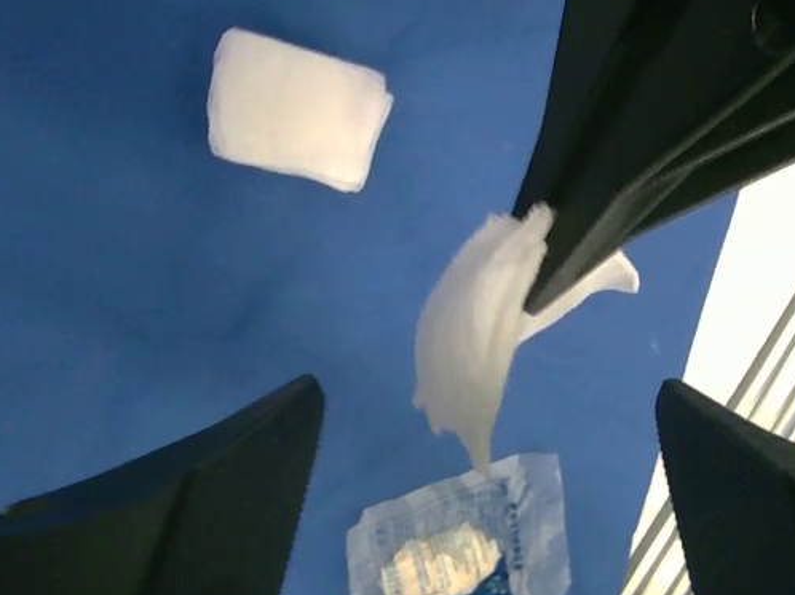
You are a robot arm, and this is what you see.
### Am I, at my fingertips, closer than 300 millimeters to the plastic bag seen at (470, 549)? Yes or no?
yes

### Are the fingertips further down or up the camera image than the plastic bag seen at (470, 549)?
up

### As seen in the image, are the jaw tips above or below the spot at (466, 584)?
above

